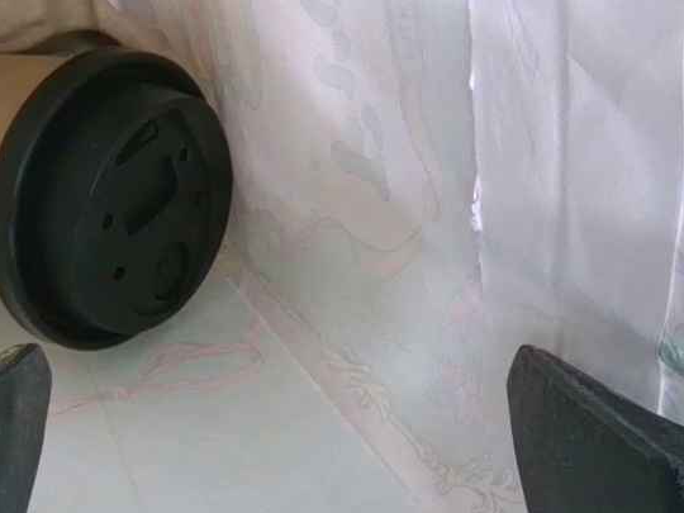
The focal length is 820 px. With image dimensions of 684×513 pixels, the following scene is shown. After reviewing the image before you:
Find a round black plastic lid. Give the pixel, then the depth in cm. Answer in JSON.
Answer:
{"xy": [41, 177], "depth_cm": 20.5}

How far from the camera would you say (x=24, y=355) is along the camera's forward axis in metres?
0.139

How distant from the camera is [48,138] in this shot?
204 mm

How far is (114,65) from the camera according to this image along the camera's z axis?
0.216 m

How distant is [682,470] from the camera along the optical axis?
97mm

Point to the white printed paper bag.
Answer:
(421, 101)

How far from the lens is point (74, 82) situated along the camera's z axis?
0.683 feet
